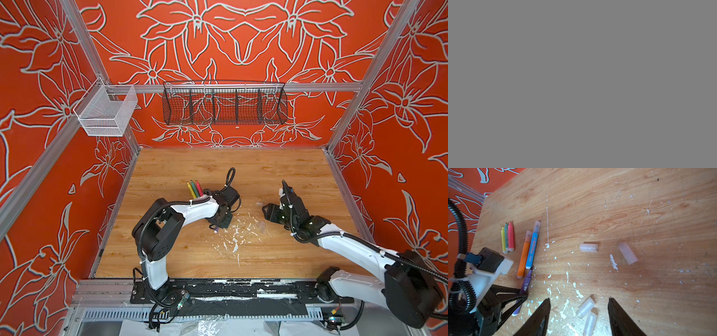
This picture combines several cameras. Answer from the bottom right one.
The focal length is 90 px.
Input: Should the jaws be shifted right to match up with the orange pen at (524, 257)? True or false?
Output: False.
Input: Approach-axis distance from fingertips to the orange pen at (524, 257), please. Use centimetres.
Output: 17.6
